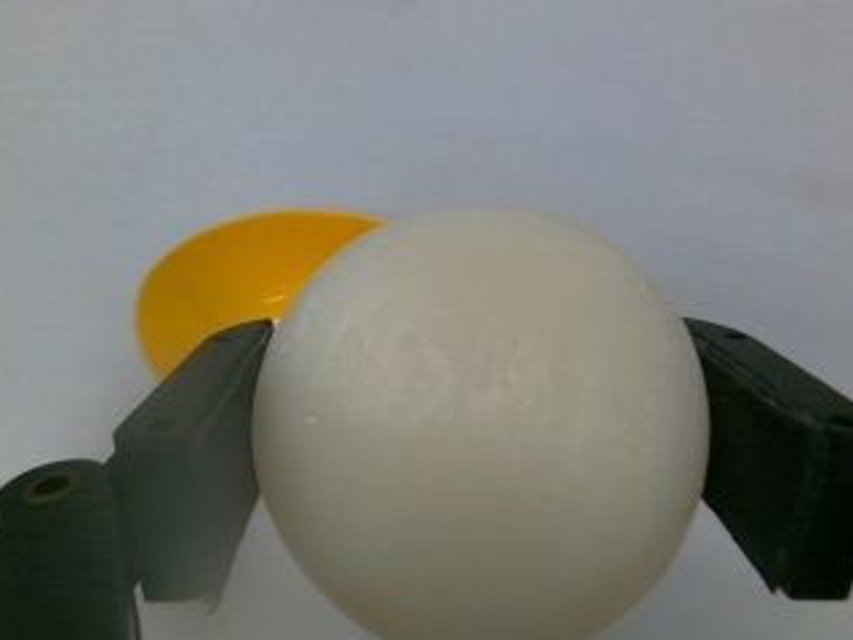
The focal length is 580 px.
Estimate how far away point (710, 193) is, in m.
0.225
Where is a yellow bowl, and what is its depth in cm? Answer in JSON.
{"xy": [235, 286], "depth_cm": 19.3}
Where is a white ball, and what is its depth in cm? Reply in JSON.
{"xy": [478, 422], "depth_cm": 7.1}
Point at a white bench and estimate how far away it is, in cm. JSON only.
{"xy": [657, 121], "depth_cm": 24.4}
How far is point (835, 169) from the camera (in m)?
0.220
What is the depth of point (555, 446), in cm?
7.1
